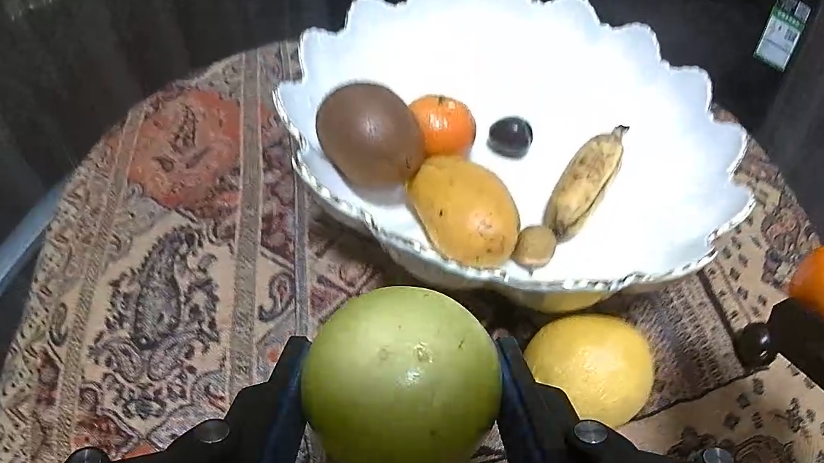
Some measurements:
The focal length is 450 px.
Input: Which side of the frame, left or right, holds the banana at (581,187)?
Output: Right.
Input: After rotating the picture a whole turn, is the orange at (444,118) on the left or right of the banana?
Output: Left.
